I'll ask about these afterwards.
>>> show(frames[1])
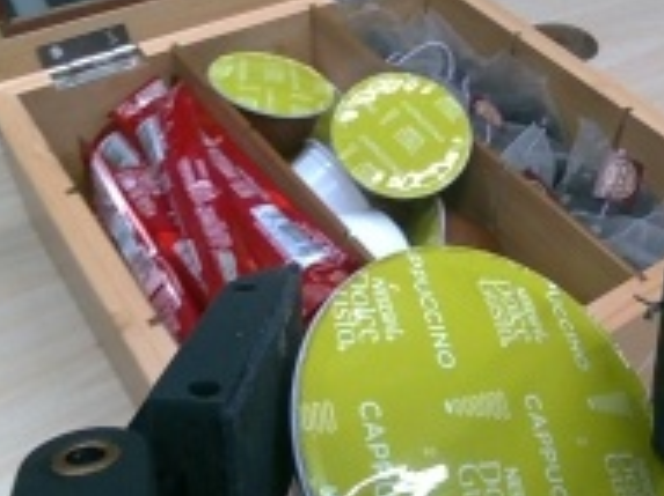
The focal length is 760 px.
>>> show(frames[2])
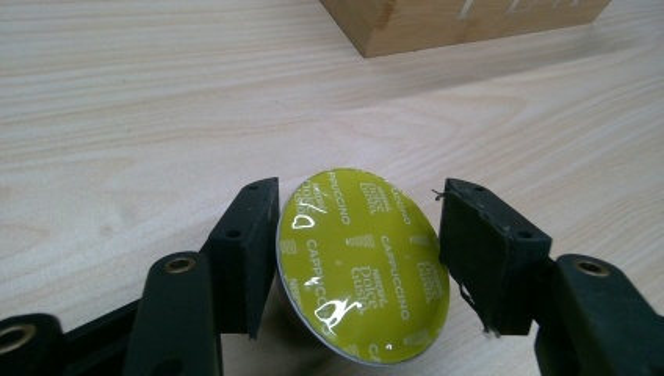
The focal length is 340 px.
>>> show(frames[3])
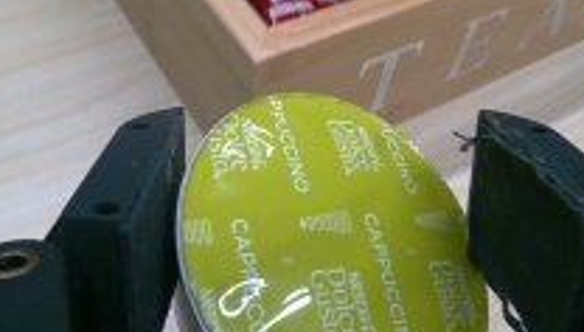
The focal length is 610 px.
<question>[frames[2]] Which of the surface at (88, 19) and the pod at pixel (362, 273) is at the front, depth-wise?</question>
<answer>The pod at pixel (362, 273)</answer>
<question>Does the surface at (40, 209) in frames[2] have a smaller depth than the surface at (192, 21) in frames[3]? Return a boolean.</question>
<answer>True</answer>
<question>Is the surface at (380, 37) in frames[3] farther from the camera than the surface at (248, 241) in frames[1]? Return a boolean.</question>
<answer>False</answer>
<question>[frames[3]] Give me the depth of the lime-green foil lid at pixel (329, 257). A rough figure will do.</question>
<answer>9 cm</answer>
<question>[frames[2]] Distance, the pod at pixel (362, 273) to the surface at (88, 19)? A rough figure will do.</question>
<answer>19 cm</answer>
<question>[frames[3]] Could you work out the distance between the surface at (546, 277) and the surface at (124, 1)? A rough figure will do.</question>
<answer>26 cm</answer>
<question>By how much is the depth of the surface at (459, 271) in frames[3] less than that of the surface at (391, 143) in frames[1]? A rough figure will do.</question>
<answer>19 cm</answer>
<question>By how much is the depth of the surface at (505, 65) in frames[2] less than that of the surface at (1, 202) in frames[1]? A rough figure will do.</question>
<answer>16 cm</answer>
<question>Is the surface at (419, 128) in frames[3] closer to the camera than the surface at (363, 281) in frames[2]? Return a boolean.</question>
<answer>False</answer>
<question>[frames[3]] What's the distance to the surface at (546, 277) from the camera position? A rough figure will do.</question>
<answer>8 cm</answer>
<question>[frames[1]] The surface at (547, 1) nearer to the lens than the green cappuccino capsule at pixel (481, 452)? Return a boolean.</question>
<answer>False</answer>
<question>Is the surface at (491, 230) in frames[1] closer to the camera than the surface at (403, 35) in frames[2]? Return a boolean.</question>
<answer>False</answer>
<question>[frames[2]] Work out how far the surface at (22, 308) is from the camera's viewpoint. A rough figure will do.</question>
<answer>10 cm</answer>
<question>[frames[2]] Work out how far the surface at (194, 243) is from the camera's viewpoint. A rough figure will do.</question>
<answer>12 cm</answer>
